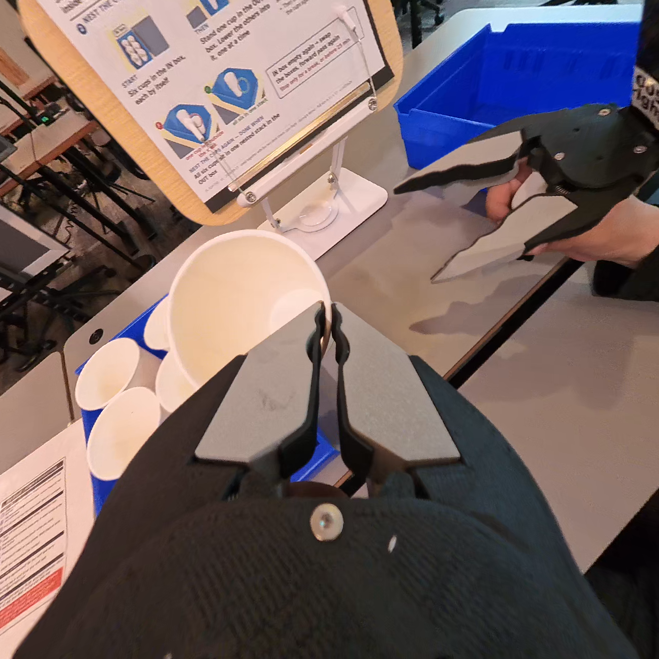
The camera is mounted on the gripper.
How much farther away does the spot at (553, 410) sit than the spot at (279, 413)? 19.8 cm
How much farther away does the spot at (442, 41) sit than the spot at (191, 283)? 49.4 cm
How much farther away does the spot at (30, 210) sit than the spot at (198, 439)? 310.3 cm
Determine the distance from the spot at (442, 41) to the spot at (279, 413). 94.2 cm
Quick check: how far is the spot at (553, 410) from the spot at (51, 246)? 91.6 cm
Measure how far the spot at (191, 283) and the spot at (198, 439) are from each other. 10.7 cm
